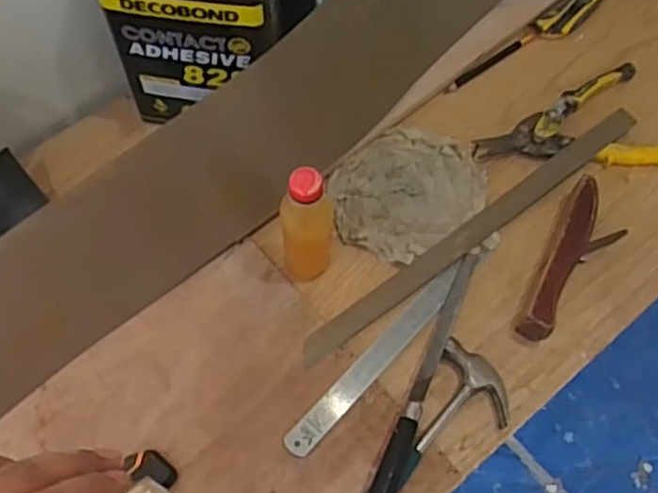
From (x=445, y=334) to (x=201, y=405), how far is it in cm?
25.6

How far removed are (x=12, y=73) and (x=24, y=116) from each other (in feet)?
0.201

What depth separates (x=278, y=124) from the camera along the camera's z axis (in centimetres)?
73.8

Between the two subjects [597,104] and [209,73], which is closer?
[209,73]

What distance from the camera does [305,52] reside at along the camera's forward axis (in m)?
0.722

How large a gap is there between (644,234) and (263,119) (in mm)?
450

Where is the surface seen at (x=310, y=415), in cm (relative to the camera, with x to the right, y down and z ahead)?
(-1.8, 16.8, 68.9)

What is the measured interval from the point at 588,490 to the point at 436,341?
2.427ft

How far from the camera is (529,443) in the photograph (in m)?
1.289

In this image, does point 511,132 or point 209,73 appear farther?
point 511,132

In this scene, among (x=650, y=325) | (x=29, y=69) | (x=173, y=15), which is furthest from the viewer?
(x=650, y=325)

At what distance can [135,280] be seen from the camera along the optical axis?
0.723 meters

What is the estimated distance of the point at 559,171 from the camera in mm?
825

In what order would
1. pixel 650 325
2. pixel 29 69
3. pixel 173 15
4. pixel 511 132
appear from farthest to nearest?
pixel 650 325 → pixel 511 132 → pixel 29 69 → pixel 173 15

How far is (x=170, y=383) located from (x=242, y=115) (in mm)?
279

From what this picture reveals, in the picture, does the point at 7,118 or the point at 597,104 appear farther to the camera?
the point at 597,104

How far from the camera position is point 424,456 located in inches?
26.44

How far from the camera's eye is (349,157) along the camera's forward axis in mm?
826

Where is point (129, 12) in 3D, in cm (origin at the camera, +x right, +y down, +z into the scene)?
(-19.1, -22.2, 68.4)

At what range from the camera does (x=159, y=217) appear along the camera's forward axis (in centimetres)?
71.5

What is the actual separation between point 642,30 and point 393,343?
0.549 meters

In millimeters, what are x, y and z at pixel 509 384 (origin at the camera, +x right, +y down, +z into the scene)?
(188, 145, 723)

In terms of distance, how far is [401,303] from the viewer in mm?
755
